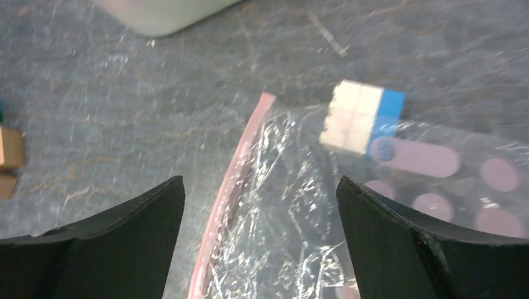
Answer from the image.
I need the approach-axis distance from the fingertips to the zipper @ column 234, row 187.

That'd be 2.8 inches.

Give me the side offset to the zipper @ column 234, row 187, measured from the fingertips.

1.2 inches left to line up with the zipper @ column 234, row 187.

